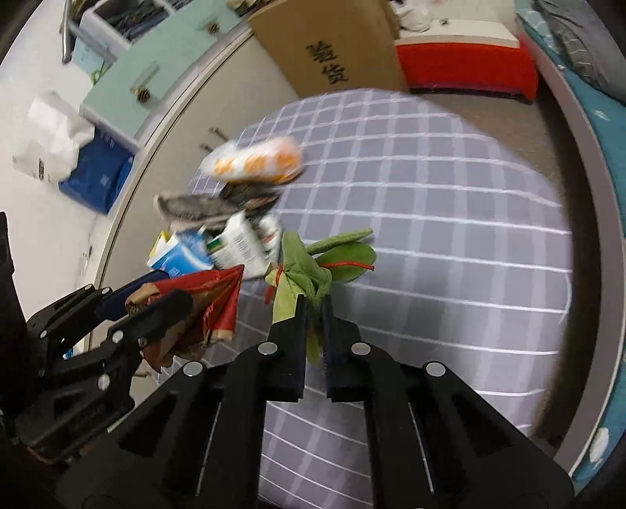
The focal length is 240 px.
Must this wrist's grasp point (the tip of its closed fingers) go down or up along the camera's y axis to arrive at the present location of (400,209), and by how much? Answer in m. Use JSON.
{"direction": "up", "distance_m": 0.065}

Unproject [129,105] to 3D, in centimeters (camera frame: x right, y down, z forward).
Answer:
(-57.7, -42.1, 49.2)

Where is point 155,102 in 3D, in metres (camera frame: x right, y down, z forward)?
(-0.525, -0.456, 0.567)

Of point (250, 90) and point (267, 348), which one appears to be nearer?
point (267, 348)

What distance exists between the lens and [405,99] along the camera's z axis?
253mm

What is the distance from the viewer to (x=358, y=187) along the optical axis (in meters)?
0.238

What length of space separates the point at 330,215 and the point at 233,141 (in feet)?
0.918

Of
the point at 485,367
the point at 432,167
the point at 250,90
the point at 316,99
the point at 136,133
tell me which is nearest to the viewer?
the point at 485,367

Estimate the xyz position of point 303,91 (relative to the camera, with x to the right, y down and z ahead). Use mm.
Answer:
(-54, -701, 971)

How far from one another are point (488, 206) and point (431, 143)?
0.295ft

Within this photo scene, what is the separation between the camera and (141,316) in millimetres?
93

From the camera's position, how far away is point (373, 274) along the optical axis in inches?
7.80

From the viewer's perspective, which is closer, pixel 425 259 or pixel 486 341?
pixel 486 341

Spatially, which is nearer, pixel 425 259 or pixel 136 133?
pixel 425 259

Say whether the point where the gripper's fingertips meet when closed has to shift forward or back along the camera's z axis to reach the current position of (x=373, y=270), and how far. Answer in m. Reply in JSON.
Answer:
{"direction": "forward", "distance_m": 0.069}

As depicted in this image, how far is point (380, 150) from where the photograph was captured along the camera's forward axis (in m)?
0.242

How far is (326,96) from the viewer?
0.325 metres

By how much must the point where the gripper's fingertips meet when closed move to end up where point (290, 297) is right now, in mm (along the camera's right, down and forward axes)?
(-15, -5, 4)

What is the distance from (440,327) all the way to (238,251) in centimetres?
19.7

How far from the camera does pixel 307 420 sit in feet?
0.561

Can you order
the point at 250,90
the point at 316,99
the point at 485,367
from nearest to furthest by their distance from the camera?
the point at 485,367
the point at 316,99
the point at 250,90

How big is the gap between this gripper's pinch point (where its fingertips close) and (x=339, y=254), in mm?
72

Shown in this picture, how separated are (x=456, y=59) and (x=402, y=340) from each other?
1306 mm

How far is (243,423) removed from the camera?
0.151 ft

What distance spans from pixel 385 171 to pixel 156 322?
0.229 meters

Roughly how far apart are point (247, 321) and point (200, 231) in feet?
0.344

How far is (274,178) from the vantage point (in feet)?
0.893
